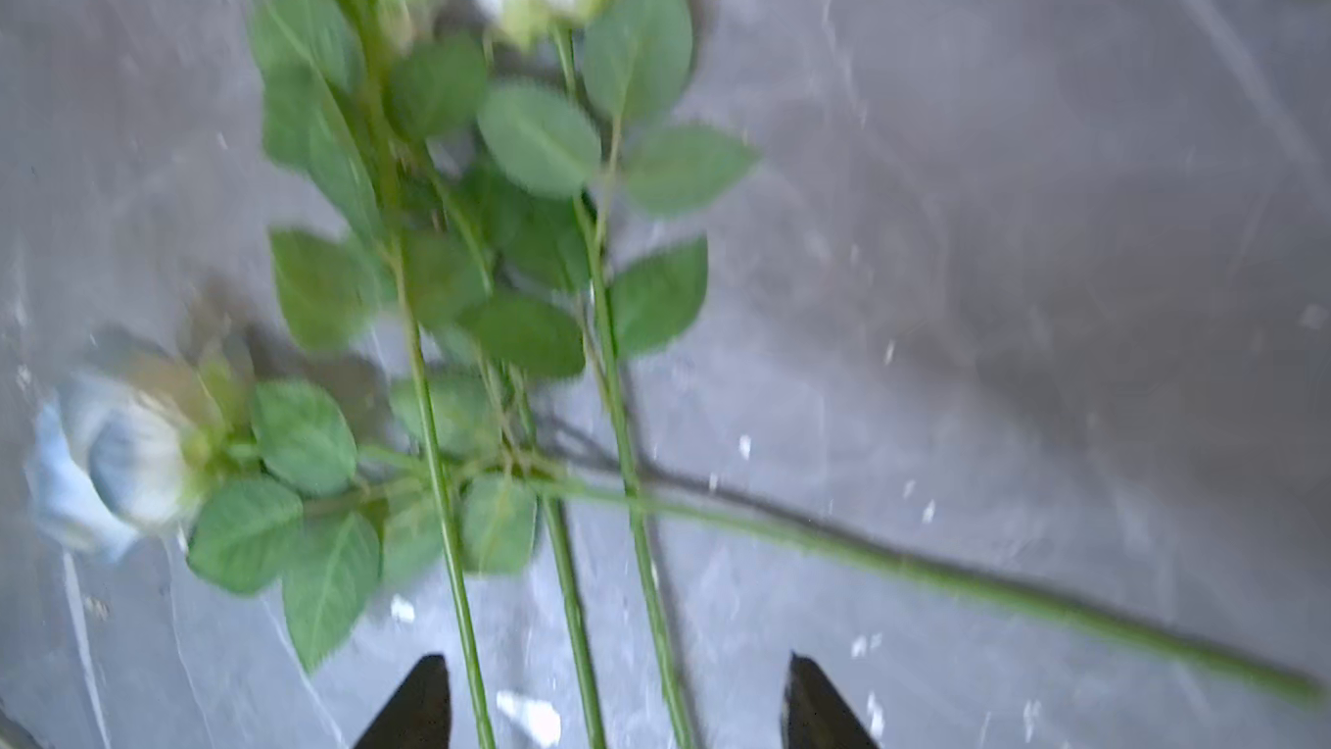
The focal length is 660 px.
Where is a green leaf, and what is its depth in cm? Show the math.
Pixel: (658, 292)
Opposite edges: (611, 316), (706, 283)
Size in the image = sqrt((706 - 611)^2 + (316 - 283)^2) = 101 px
True size: about 3.8 cm
Depth = focal length * true size / size in the image = 660 * 3.8 / 101 = 24.8 cm
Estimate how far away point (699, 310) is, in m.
0.25
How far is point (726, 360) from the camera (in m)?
0.25
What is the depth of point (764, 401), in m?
0.24
